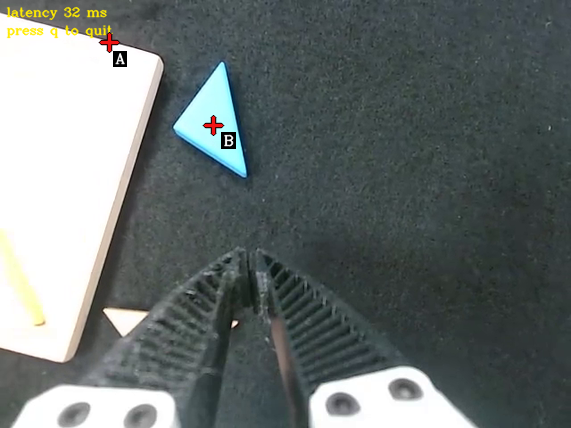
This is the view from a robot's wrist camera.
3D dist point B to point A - 2.1in.
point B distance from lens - 6.3in.
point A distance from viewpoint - 6.4in.
